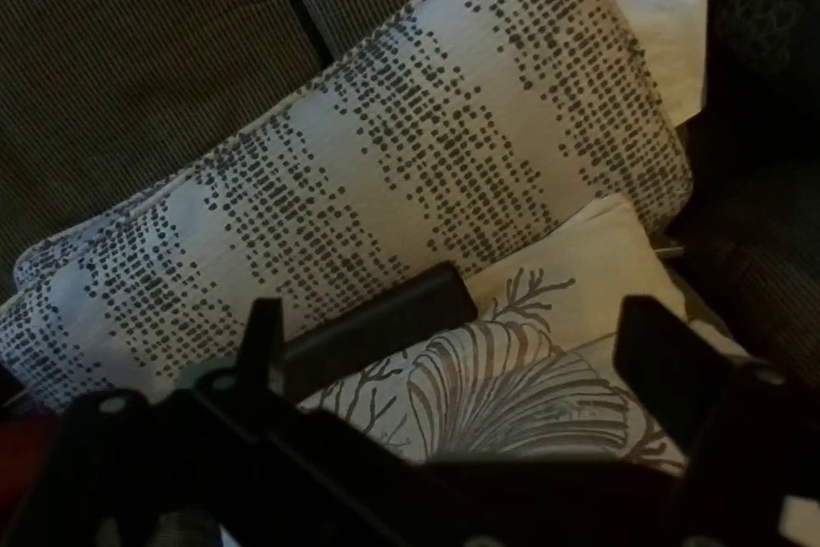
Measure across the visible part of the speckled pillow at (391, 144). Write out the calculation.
True size ≈ 53.7 cm
Opposite edges: (40, 264), (642, 59)
Size in pixels = sqrt((642 - 40)^2 + (264 - 59)^2) = 636 px
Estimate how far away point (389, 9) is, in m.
0.548
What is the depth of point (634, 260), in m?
0.469
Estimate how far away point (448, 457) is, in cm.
42.0
